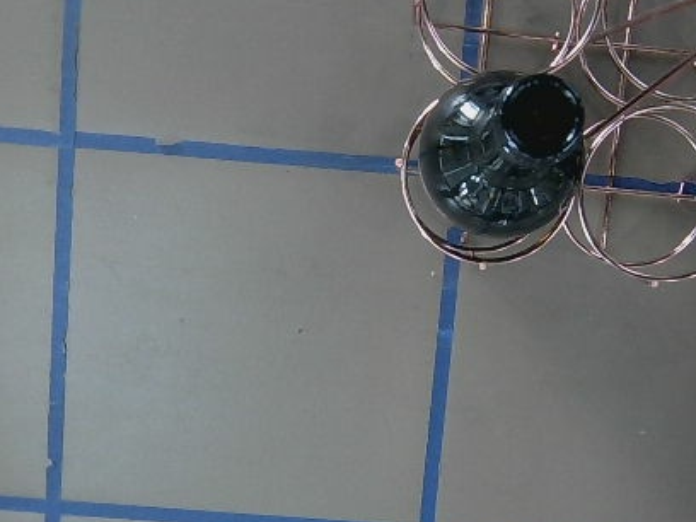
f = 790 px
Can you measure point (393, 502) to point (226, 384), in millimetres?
Around 134 mm.
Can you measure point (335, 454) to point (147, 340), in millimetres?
Around 141 mm.
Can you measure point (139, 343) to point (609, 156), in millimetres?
Around 321 mm.
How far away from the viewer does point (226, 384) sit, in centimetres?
Around 51.9 cm.
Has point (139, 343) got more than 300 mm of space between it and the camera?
Yes.
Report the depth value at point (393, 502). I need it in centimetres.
Around 51.8 cm.
